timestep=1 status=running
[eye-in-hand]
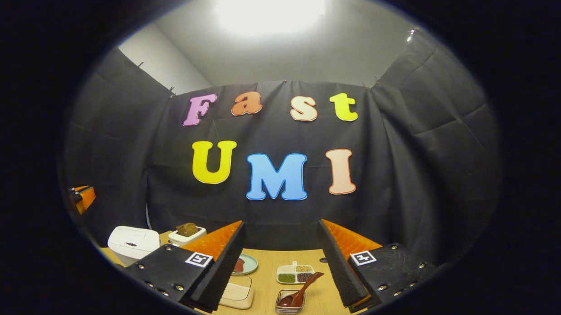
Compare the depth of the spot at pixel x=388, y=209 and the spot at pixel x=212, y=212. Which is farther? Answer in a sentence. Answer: Between the spot at pixel x=212, y=212 and the spot at pixel x=388, y=209, the one that lies farther from the camera is the spot at pixel x=212, y=212.
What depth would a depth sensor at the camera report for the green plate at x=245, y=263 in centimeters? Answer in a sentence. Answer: The green plate at x=245, y=263 is at a depth of 50.9 cm.
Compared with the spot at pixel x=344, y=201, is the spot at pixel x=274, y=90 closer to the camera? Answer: Nope.
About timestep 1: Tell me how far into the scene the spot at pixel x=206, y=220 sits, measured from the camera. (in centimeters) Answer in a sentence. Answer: The camera sees the spot at pixel x=206, y=220 at a depth of 76.3 cm.
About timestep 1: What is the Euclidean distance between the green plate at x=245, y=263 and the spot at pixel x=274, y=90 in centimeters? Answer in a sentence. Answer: The Euclidean distance from the green plate at x=245, y=263 to the spot at pixel x=274, y=90 measures 130.4 cm.
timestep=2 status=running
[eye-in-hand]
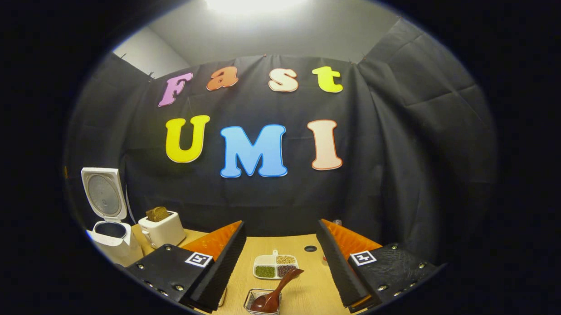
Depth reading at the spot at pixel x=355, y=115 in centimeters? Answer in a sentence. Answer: From where the picture was taken, the spot at pixel x=355, y=115 is about 76.7 cm away.
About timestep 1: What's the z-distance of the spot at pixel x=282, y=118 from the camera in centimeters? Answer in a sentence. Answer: The spot at pixel x=282, y=118 is at a depth of 96.1 cm.
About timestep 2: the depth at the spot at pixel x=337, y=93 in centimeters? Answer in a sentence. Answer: From where the picture was taken, the spot at pixel x=337, y=93 is about 81.9 cm away.
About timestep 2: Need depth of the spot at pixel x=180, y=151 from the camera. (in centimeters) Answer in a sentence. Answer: The spot at pixel x=180, y=151 is at a depth of 70.9 cm.
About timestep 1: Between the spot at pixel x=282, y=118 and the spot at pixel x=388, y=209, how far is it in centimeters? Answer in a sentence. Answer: The vector from the spot at pixel x=388, y=209 to the spot at pixel x=282, y=118 has a length of 94.3 cm.
